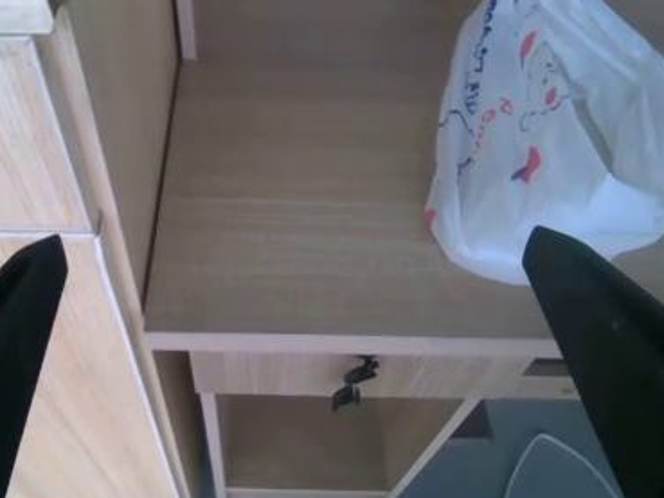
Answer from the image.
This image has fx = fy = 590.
> Say which is more distant from the camera: the bag seen at (562, 114) or the spot at (405, 265).
the spot at (405, 265)
> The spot at (655, 108) is how far from the camera? A rough figure will do.
58 cm
> Estimate how far from the lens the spot at (461, 220) is. A rough figure will do.
47 cm
> Given 6 cm, is the spot at (562, 247) nearer the camera than that?
no
> How much is the distance from the spot at (461, 220) to the bag seen at (562, 114)? A rough figure will do.
10 cm
> I need the actual distance from the spot at (655, 108) to the spot at (90, 356), not the on-screen one. A rough figure will do.
54 cm
